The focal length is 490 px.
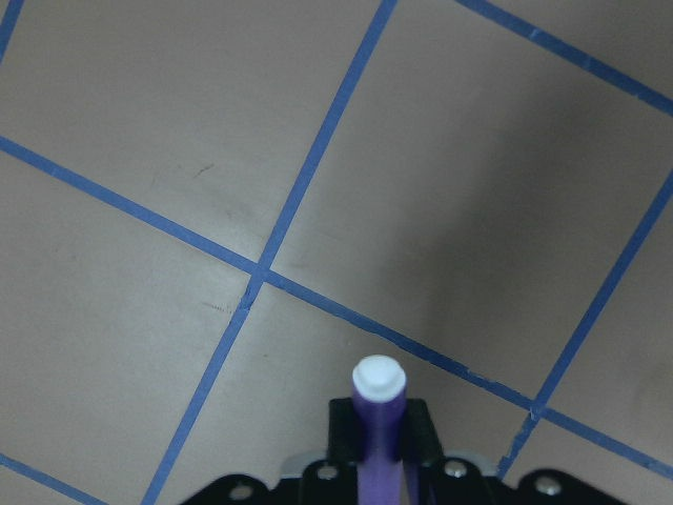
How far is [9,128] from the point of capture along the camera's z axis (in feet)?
1.182

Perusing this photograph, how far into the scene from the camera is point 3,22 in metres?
0.350

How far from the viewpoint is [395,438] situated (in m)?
0.131

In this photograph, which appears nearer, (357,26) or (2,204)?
(357,26)

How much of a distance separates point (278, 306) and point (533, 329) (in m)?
0.196

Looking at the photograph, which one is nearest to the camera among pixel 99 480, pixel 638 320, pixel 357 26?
pixel 357 26

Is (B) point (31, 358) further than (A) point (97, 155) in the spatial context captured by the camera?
Yes

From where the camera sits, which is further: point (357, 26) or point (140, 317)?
point (140, 317)

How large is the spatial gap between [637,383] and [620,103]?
21.1 cm

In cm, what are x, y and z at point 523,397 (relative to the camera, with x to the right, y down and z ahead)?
(14.3, 11.1, 38.0)

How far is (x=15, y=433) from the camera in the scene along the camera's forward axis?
0.395m

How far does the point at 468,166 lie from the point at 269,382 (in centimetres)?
22.4

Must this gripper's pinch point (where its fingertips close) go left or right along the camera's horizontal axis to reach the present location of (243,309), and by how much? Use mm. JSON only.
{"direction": "left", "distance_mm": 86}

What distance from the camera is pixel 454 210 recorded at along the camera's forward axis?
1.182 feet

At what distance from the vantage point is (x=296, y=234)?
0.366m

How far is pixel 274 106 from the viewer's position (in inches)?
13.90

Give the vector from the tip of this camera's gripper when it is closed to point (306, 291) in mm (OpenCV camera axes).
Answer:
(-37, -29, 212)

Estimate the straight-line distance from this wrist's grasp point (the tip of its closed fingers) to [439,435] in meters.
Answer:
0.253

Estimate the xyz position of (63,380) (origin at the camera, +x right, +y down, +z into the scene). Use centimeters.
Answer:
(-21.9, 10.0, 38.7)

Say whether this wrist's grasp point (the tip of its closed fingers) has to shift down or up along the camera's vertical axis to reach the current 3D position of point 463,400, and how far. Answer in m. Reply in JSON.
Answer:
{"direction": "down", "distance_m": 0.057}

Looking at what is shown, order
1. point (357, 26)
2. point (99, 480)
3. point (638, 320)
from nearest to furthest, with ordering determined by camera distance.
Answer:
point (357, 26) < point (638, 320) < point (99, 480)

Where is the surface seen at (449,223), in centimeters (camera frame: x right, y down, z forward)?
(8.2, -2.3, 36.2)

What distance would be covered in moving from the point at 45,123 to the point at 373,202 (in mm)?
249

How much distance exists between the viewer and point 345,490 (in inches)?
4.22

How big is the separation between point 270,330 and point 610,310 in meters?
0.258

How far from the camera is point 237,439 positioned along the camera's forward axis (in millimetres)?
391
